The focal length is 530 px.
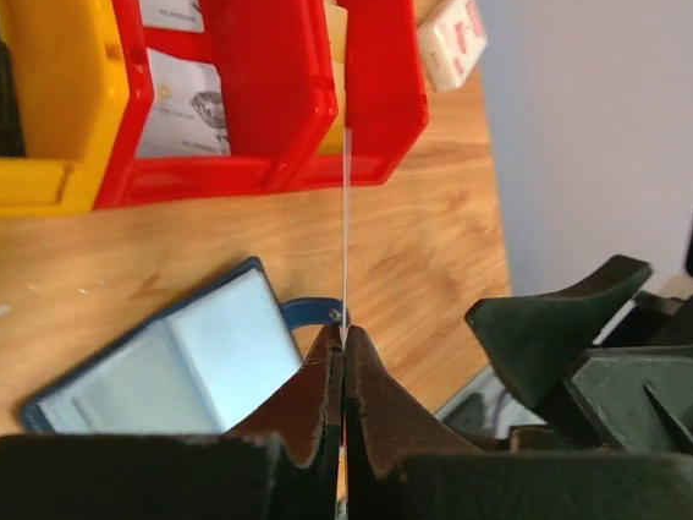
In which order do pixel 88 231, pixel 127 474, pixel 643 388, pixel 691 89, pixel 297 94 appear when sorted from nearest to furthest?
pixel 127 474
pixel 643 388
pixel 88 231
pixel 297 94
pixel 691 89

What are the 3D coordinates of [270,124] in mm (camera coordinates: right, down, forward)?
(-45, -81, 317)

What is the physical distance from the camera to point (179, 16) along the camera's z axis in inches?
12.39

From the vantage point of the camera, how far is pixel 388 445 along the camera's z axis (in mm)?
71

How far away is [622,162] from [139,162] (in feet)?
1.907

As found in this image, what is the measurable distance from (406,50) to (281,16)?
120 millimetres

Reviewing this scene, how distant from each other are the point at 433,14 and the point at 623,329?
399 millimetres

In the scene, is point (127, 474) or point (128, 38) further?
point (128, 38)

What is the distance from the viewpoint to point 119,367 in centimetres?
26.6

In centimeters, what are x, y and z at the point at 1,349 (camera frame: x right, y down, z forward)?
(-15.5, 4.0, 23.5)

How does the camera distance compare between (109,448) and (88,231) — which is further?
(88,231)

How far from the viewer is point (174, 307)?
297mm

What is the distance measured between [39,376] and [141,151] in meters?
0.125

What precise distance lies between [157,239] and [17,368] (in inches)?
3.81

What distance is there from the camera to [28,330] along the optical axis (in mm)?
244

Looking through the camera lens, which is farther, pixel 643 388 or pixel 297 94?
pixel 297 94

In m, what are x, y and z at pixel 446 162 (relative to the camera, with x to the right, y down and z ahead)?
(0.110, -0.107, 0.581)

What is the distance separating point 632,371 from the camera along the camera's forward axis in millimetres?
188

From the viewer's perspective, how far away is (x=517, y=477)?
0.031 meters

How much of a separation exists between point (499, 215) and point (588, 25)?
245mm

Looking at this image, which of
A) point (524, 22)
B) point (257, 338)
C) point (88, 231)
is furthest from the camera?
point (524, 22)

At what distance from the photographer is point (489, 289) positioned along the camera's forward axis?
2.147 ft

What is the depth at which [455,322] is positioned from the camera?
1.897ft
